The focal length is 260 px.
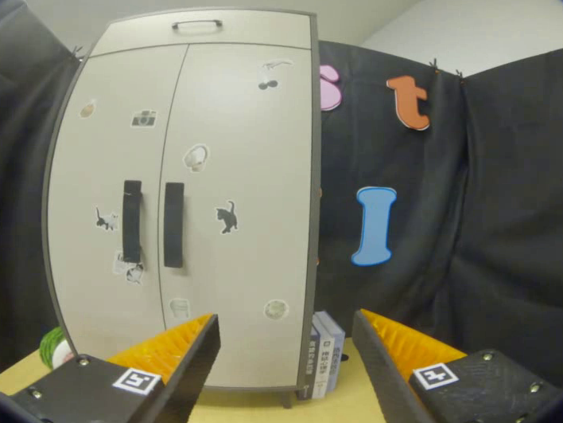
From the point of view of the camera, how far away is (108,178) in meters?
0.38

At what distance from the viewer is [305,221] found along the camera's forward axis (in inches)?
17.06

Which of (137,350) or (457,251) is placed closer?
(137,350)

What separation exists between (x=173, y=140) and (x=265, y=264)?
292 millimetres

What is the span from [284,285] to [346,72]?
1.03m

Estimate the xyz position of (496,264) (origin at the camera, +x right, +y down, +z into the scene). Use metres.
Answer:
(0.794, 0.223, 0.672)

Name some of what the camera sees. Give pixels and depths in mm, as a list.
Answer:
- black vertical bar (172, 224): 377 mm

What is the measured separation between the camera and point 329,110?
929 mm

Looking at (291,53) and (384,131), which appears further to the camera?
(384,131)

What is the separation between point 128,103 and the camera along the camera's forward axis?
385 millimetres

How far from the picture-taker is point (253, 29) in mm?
419

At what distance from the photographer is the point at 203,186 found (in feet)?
1.34

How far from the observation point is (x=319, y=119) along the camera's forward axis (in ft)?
1.42

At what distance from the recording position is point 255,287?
426 millimetres

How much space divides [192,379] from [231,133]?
40.8 centimetres

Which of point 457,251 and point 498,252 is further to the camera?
point 457,251

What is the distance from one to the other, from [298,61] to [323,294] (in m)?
0.90

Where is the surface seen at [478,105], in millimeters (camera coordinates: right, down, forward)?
(871, -530, 781)
